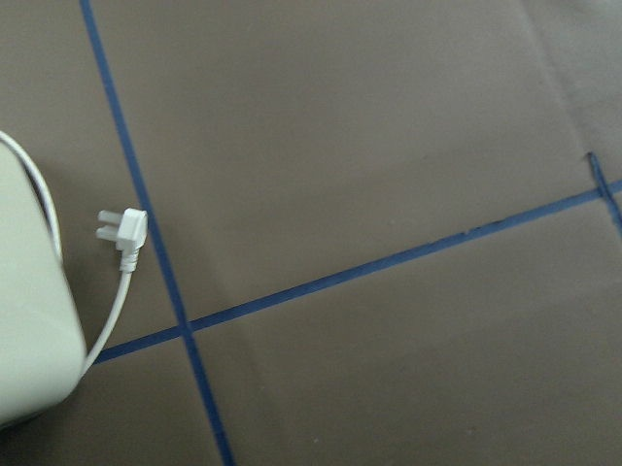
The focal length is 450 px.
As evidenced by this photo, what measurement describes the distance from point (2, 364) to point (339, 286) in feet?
0.818

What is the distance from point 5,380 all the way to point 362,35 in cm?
39.8

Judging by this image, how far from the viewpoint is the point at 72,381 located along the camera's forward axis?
35.5cm

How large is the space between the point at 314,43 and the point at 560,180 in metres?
0.260

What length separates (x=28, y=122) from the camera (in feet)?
1.395

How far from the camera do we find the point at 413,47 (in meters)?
0.429

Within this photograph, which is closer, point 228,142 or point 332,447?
point 332,447

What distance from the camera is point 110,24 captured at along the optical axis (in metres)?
0.438

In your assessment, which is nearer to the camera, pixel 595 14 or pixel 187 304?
pixel 187 304

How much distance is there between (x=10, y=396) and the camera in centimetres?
28.6

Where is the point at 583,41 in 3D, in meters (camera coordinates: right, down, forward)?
(0.258, -0.185, 0.427)

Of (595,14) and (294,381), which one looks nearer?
(294,381)

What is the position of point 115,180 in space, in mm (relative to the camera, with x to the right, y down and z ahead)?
(-181, -51, 416)

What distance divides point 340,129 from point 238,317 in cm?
19.5

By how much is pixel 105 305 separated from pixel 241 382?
139mm

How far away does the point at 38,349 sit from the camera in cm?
31.2

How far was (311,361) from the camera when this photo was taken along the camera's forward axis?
39.0 cm

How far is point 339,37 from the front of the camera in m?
0.432

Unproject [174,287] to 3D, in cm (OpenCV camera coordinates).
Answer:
(-12.2, 4.6, 40.2)

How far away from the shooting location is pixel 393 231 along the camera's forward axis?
15.93 inches

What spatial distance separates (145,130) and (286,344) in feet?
0.775
